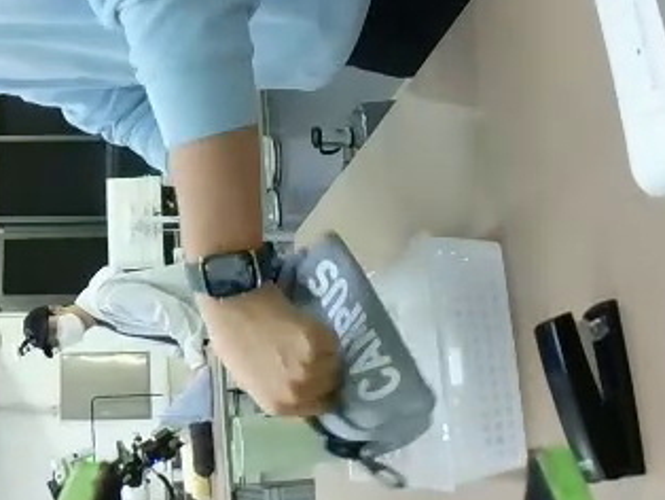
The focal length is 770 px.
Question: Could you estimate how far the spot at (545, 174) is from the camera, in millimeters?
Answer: 580 millimeters.

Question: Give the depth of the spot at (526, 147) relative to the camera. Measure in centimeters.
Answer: 60.5 centimeters.

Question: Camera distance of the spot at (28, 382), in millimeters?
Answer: 5417 millimeters.

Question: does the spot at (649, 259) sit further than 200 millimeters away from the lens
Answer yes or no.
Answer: Yes.

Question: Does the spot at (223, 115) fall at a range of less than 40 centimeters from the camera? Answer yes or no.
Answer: No.

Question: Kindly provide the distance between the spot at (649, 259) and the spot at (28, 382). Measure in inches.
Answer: 221.8 inches.

